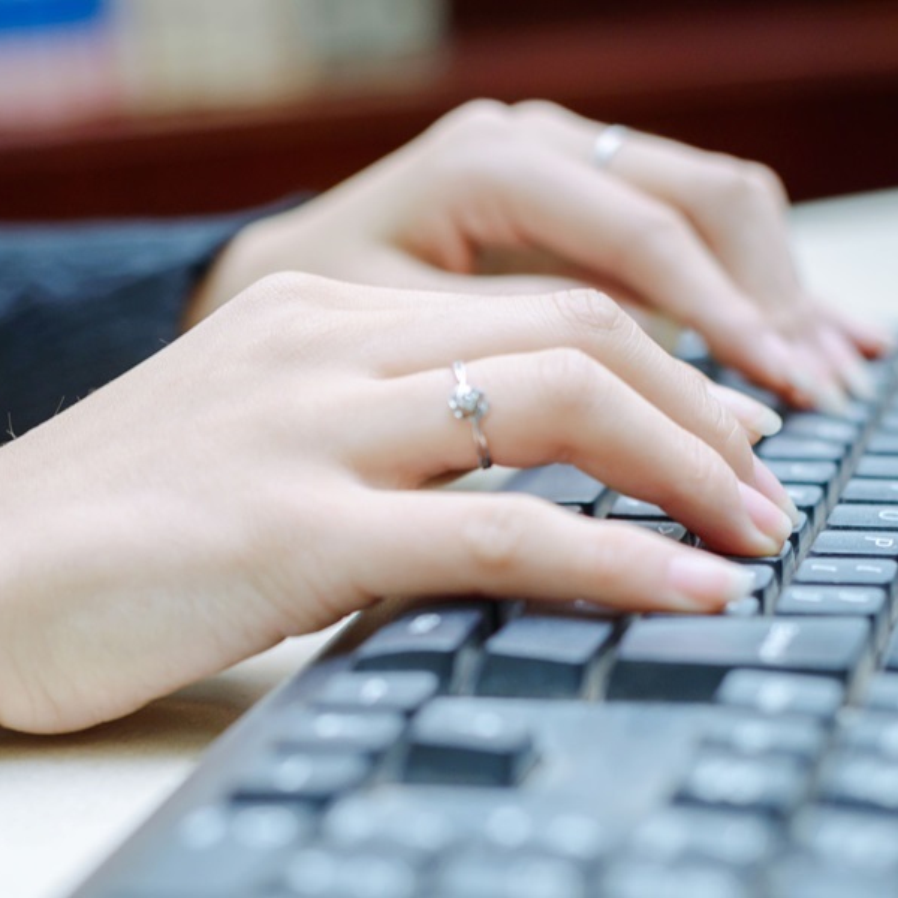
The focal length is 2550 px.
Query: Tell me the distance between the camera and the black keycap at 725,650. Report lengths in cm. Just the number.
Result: 36.6
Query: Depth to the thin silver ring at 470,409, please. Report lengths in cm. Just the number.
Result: 41.0
